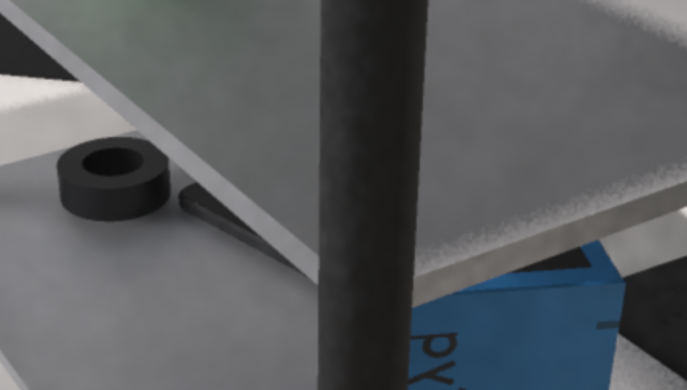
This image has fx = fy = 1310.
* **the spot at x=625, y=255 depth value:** 25.7 in
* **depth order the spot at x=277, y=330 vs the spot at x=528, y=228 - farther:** the spot at x=277, y=330
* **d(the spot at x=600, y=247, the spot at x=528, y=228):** 4.2 in
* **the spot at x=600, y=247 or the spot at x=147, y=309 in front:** the spot at x=600, y=247
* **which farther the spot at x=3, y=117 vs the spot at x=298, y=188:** the spot at x=3, y=117
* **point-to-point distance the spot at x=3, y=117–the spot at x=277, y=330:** 11.3 in
